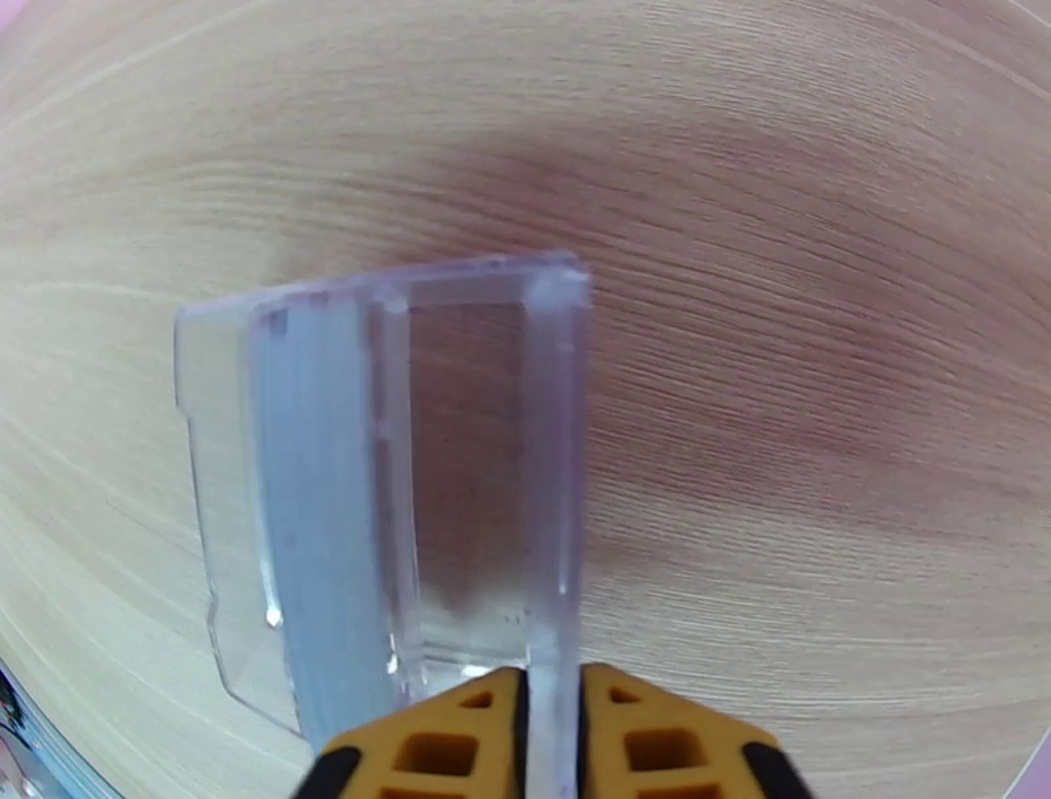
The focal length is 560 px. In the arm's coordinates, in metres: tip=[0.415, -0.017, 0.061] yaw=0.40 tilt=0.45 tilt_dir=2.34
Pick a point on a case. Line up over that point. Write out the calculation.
Case: pixel (315, 647)
Going straight down, the gripper lands at: (588, 585)
Gap right in the picture ≈ -0.040 m
Gap up in the picture ≈ 0.009 m, ignoring height (the point only appears below the landing spot because of the viewpoint)
Picture right, in the arm's axes = (cos(yaw), sin(yaw)) = (cos(0.40), sin(0.40)) = (0.921, 0.389)
Picture up, in the arm's axes = (-sin(yaw), cos(yaw)) = (-0.389, 0.921)
Move = gap right × picture right + gap up × picture up = -0.040 × (0.921, 0.389) + 0.009 × (-0.389, 0.921) = (-0.040, -0.007) m
Goal = tip + move = (0.415, -0.017) + (-0.040, -0.007) = (0.375, -0.024) m
Length of the move = √((-0.040)² + (-0.007)²) = 0.041 m
Lined up already (within 0.02 m)? 0.041 ≥ 0.02, so no
